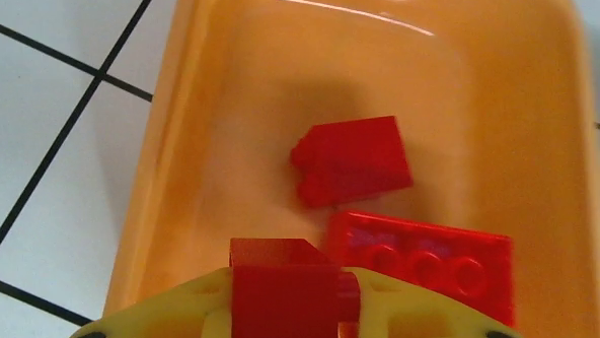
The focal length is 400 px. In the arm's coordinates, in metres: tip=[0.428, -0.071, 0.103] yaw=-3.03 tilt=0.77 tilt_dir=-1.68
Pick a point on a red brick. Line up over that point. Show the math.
Red brick: pixel (287, 302)
Spot straight below the gripper: (236, 276)
Error right in the picture ≈ -0.007 m (as if seen from straight overhead; perspective puts the point's pixel right of the landing spot)
Error up in the picture ≈ 0.001 m
Picture right, in the arm's axes = (cos(yaw), sin(yaw)) = (cos(-3.03), sin(-3.03)) = (-0.994, -0.111)
Picture up, in the arm's axes = (-sin(yaw), cos(yaw)) = (0.111, -0.994)
Move = error right * picture right + error up * picture up = -0.007 * (-0.994, -0.111) + 0.001 * (0.111, -0.994) = (0.007, 0.000) m
Goal = tip + move = (0.428, -0.071) + (0.007, 0.000) = (0.435, -0.071) m
Distance to move = sqrt(0.007^2 + 0.000^2) = 0.007 m
Lined up already (within 0.02 m)? 0.007 < 0.02, so yes
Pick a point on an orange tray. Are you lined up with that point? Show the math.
Orange tray: pixel (205, 102)
Spot straight below the gripper: (236, 276)
Error right in the picture ≈ -0.019 m
Error up in the picture ≈ 0.077 m
Picture right, in the arm's axes = (cos(yaw), sin(yaw)) = (cos(-3.03), sin(-3.03)) = (-0.994, -0.111)
Picture up, in the arm's axes = (-sin(yaw), cos(yaw)) = (0.111, -0.994)
Move = error right * picture right + error up * picture up = -0.019 * (-0.994, -0.111) + 0.077 * (0.111, -0.994) = (0.027, -0.074) m
Goal = tip + move = (0.428, -0.071) + (0.027, -0.074) = (0.455, -0.145) m
Distance to move = sqrt(0.027^2 + (-0.074)^2) = 0.079 m
Lined up (within 0.02 m)? 0.079 >= 0.02, so no
